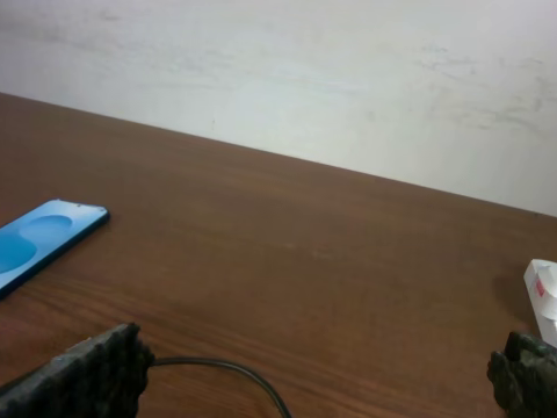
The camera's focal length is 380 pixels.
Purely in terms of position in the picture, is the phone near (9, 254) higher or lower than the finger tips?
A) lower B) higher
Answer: B
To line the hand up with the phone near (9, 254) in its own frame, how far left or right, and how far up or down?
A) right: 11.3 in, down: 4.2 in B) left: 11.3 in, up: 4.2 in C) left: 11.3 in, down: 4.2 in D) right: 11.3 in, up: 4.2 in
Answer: C
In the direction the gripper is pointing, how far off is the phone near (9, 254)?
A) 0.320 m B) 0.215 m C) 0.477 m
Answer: B
